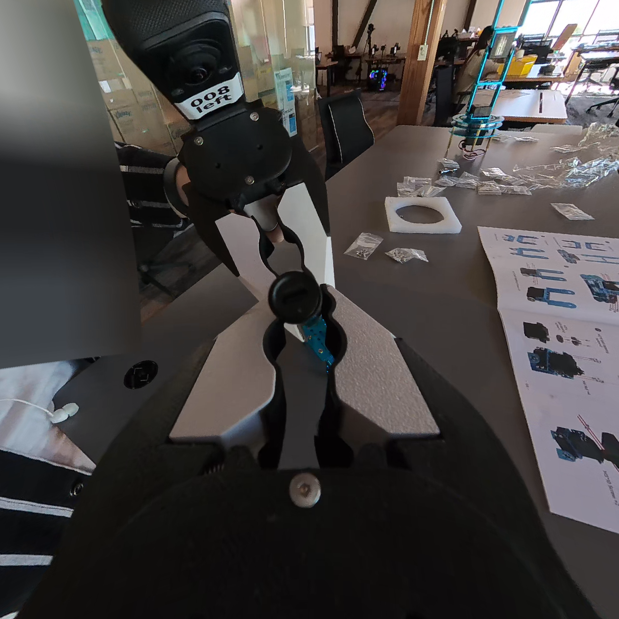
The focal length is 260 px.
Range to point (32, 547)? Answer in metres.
It's roughly 0.190 metres from the lens.

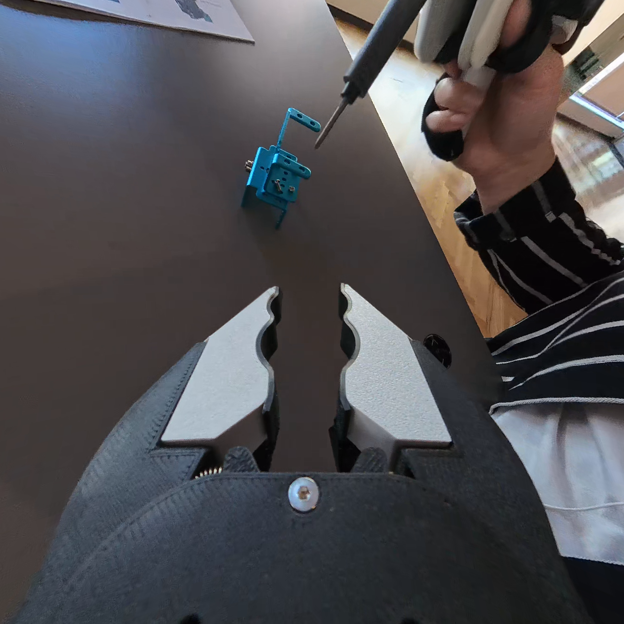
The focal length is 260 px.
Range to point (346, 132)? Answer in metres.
It's roughly 0.303 metres from the lens.

